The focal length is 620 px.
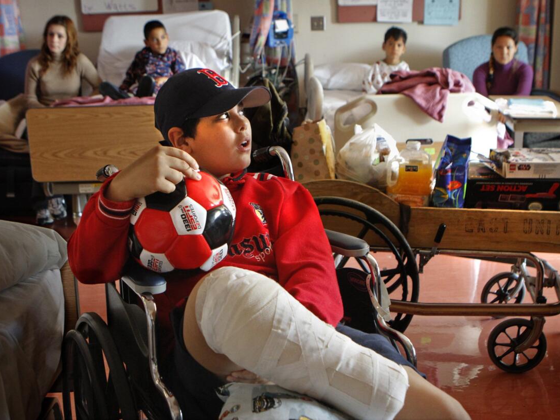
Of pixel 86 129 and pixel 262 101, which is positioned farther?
pixel 86 129

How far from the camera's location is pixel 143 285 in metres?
1.05

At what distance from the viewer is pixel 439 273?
277 centimetres

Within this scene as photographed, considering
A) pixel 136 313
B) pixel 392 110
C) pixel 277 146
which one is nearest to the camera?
pixel 136 313

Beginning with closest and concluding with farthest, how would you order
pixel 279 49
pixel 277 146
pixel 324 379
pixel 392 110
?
pixel 324 379 → pixel 277 146 → pixel 392 110 → pixel 279 49

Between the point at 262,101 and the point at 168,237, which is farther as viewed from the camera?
the point at 262,101

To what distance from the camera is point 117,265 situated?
1159 mm

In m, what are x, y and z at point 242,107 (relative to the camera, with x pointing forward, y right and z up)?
(1.30, -0.08, 0.21)

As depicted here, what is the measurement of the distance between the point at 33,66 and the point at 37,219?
986 mm

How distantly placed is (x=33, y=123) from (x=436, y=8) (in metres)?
3.06

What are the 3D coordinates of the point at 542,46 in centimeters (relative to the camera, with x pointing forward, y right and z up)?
(457, 192, 119)

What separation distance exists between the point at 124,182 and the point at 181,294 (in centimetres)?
27

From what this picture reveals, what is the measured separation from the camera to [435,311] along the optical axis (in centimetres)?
182

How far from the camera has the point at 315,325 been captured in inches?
36.1

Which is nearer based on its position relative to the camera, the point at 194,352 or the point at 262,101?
the point at 194,352

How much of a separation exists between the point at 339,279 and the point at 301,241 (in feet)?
0.89

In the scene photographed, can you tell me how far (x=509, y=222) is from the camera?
178cm

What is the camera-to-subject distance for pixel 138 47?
4.19 m

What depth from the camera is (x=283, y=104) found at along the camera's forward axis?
6.84 feet

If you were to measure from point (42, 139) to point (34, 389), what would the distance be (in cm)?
200

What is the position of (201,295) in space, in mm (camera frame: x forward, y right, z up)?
(953, -121, -132)

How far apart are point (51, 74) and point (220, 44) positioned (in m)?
1.10

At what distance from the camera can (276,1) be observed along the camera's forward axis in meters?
4.29
